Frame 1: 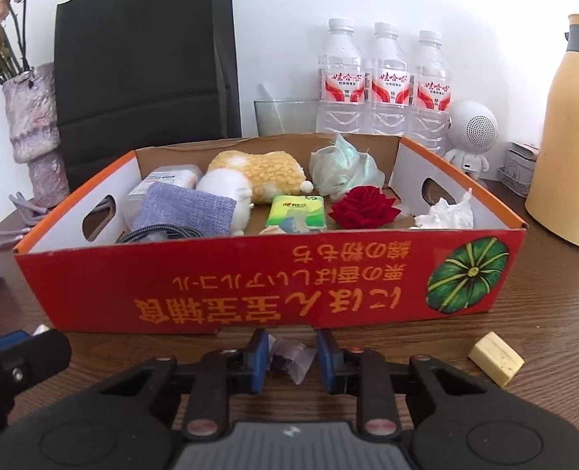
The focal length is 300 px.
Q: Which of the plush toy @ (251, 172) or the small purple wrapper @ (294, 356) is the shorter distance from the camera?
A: small purple wrapper
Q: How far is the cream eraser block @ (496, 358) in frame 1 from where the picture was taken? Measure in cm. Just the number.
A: 13.3
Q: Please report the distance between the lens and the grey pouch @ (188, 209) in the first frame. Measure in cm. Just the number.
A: 24.4
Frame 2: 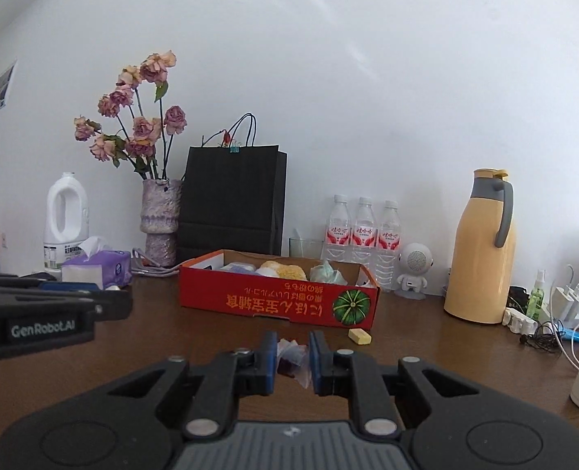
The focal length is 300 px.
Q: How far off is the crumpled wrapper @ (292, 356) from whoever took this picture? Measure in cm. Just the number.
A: 12.6
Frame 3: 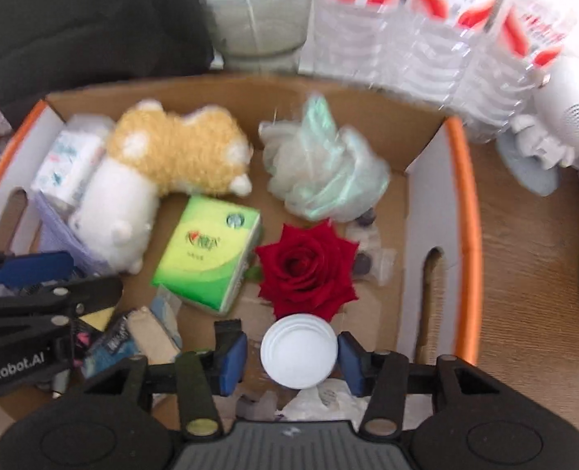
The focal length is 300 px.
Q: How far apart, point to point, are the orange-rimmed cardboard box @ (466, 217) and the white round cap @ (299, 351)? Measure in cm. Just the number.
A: 10.2
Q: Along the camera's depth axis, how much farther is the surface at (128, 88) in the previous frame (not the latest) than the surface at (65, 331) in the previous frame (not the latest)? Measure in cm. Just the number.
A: 50.7
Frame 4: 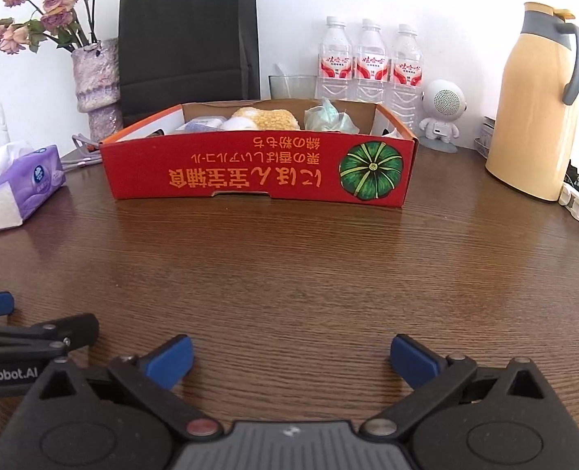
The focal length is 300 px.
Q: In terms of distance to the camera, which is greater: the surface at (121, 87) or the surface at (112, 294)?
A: surface at (121, 87)
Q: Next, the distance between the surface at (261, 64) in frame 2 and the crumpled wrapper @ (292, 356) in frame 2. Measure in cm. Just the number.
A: 87.0
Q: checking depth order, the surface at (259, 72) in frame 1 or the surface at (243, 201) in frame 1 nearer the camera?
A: surface at (243, 201) in frame 1
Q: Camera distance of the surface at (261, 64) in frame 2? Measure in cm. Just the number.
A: 79.0
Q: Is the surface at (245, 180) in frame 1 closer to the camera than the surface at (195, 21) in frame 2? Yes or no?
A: yes
